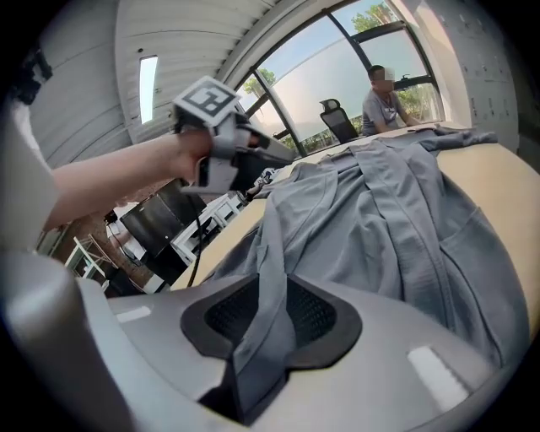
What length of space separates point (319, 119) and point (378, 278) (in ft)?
8.336

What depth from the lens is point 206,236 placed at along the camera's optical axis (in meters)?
2.622

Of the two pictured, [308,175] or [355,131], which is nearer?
[308,175]

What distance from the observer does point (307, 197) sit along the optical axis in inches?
12.78

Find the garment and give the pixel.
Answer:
(396, 220)

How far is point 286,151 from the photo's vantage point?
19.4 cm

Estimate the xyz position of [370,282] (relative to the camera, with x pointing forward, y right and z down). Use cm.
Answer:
(10.5, 10.2, 7.4)

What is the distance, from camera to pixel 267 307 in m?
0.145

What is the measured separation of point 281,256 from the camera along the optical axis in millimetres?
197

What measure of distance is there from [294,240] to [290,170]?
594 mm

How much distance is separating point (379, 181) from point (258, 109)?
116.41 inches

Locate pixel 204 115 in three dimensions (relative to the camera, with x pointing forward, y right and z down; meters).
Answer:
(0.113, -0.079, -0.111)

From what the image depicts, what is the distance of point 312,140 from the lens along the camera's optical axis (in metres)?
2.205

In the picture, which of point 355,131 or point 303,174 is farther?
point 355,131

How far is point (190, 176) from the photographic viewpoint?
6.00 inches

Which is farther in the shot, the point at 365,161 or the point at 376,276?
the point at 365,161

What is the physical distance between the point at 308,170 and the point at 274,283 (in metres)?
0.411

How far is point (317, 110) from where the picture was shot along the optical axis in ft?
5.809
